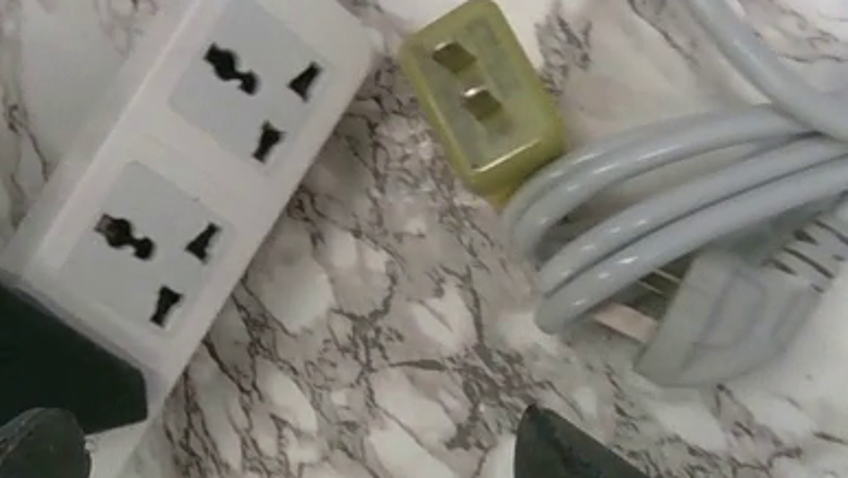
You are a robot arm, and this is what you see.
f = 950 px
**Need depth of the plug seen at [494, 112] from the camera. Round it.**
Looks like 0.22m.

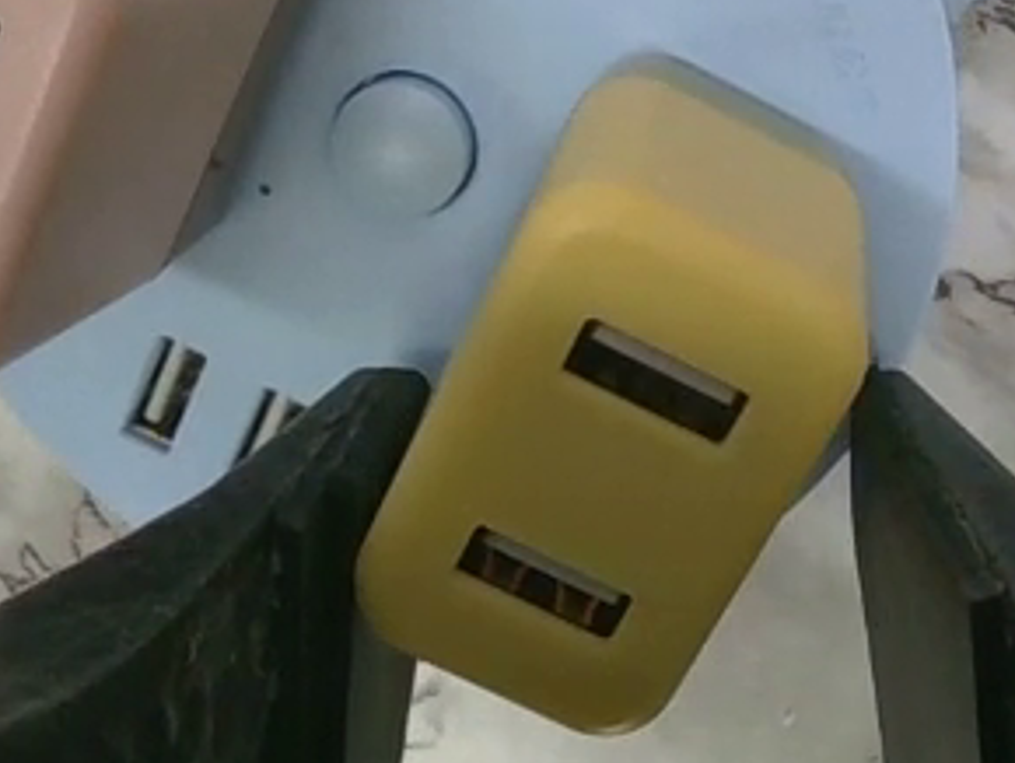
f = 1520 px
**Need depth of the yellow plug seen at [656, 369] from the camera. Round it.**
Looks like 0.11m.

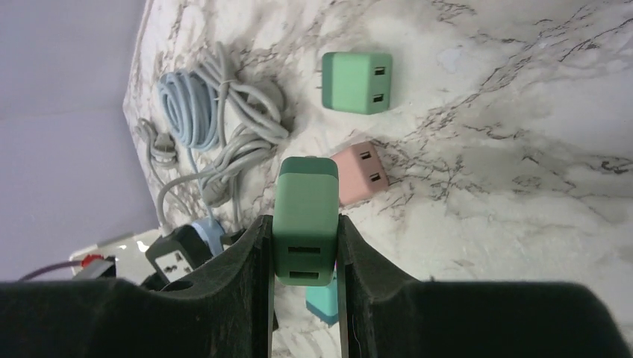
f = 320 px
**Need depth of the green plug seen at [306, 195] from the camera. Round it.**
Looks like 0.13m.

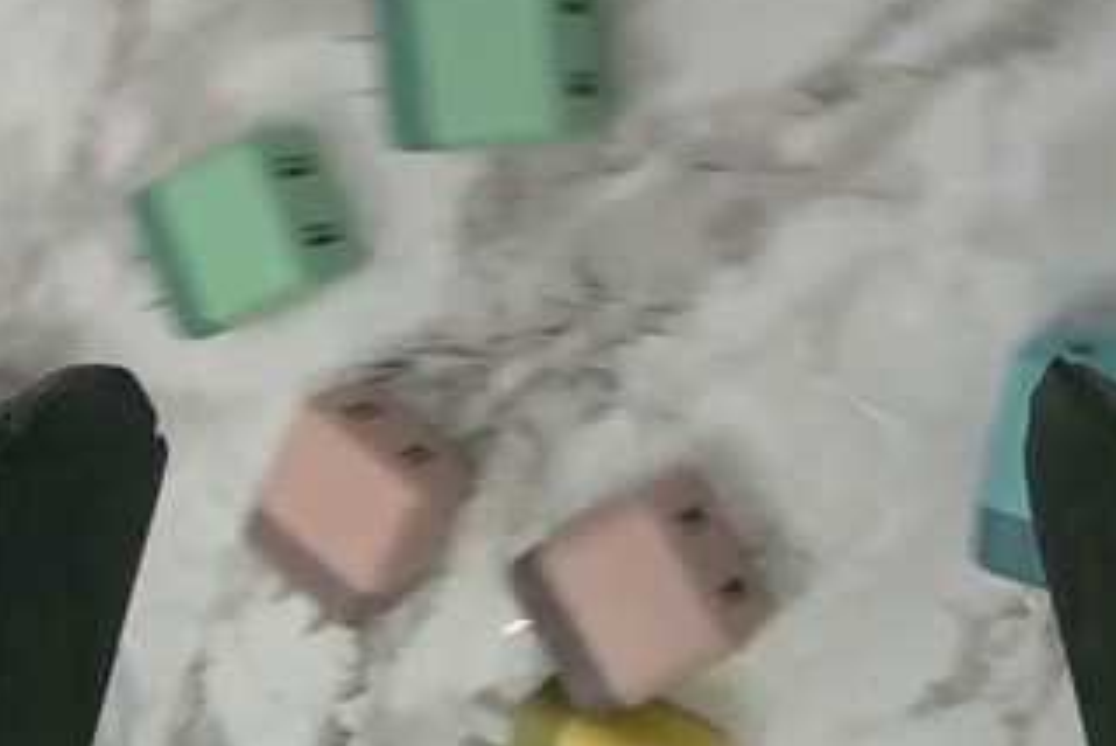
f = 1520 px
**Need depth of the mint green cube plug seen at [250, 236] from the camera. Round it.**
Looks like 0.36m.

